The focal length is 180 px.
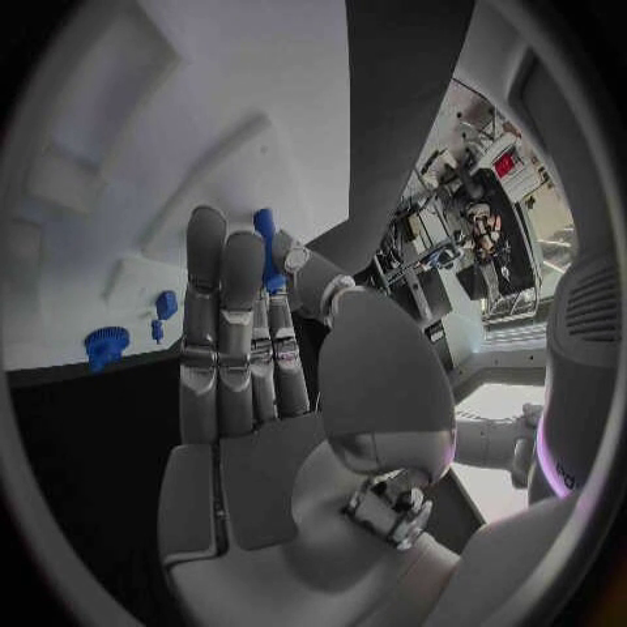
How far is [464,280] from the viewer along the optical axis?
7.923ft

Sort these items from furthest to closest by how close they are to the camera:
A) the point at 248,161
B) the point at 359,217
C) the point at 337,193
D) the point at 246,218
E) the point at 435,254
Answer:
the point at 435,254 > the point at 359,217 > the point at 337,193 > the point at 246,218 > the point at 248,161

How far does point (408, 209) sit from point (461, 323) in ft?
9.458

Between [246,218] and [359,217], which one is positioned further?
[359,217]

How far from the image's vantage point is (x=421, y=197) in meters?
1.026

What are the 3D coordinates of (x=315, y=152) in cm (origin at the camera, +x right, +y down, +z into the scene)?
(0.5, -9.0, 10.3)

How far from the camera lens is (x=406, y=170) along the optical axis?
6.70 inches

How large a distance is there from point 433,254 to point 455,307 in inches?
99.92

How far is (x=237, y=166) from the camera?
0.277ft

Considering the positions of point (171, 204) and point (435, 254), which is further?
point (435, 254)

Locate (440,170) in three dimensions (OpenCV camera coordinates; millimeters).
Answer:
(1658, -1435, 1554)

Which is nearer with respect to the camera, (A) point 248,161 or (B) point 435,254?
(A) point 248,161

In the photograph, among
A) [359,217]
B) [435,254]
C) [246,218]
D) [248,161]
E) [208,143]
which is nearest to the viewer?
[208,143]

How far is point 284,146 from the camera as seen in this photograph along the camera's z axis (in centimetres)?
8.9

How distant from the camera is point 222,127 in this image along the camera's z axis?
0.061m

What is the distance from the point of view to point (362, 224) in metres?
0.264

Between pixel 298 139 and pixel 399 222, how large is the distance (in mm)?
1410

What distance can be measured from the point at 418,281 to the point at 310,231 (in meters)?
1.315

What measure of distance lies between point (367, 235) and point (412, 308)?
3.611 feet

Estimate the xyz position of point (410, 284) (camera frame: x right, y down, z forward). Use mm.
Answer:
(748, -170, 1154)

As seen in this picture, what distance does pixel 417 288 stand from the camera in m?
1.142

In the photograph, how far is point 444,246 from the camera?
0.999 meters

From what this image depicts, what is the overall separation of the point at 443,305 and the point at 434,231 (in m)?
2.090
